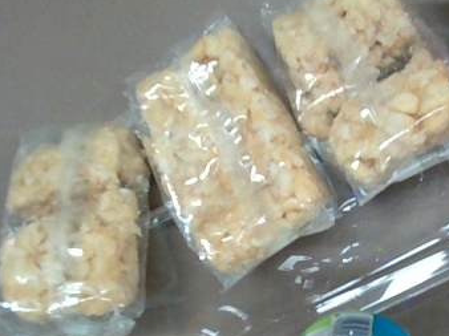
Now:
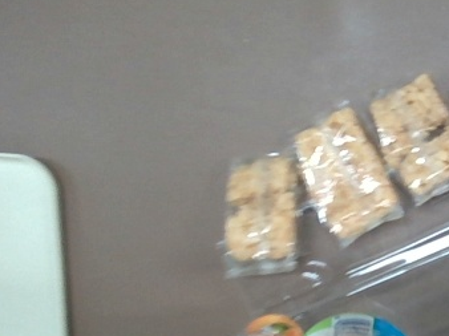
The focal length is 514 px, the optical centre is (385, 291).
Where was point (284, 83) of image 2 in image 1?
out of view
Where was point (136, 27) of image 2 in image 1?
out of view
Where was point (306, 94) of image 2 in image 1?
[159, 15]
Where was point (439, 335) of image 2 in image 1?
out of view
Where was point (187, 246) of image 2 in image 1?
out of view
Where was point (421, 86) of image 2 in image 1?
out of view
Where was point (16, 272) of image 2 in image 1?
out of view
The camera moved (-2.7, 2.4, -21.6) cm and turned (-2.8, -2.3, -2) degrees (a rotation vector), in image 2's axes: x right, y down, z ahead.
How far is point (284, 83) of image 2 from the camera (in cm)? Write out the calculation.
Match in image 1: out of view, so can't triangulate
Estimated depth ≈ 47.4 cm
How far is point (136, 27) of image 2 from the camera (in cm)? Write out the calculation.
Match in image 1: out of view, so can't triangulate
Estimated depth ≈ 46.9 cm
